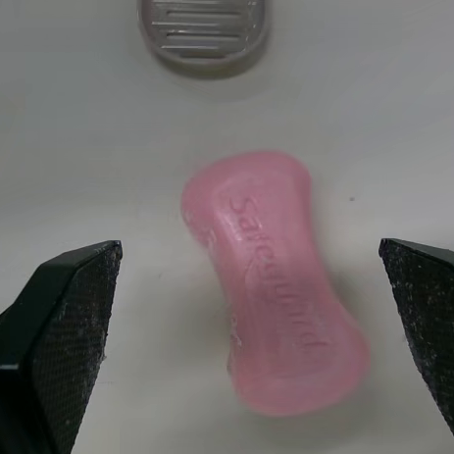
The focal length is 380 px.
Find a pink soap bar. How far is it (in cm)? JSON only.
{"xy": [299, 352], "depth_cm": 11.3}
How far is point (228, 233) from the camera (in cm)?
12.3
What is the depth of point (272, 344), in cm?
11.3
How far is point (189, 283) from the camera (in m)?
0.14
